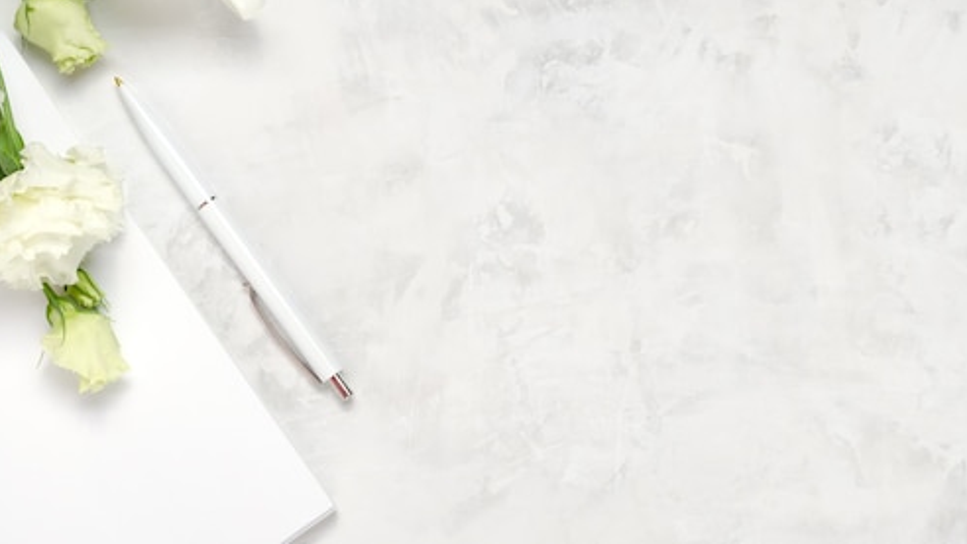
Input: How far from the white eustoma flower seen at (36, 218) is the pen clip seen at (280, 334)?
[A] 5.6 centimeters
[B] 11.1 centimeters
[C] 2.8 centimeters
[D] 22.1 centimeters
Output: [B]
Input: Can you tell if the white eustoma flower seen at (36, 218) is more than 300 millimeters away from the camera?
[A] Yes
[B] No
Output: [A]
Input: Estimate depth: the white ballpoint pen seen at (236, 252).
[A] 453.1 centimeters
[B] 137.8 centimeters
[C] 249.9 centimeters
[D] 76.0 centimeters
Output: [D]
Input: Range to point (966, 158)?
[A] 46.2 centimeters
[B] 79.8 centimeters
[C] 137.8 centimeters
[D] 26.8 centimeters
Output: [B]
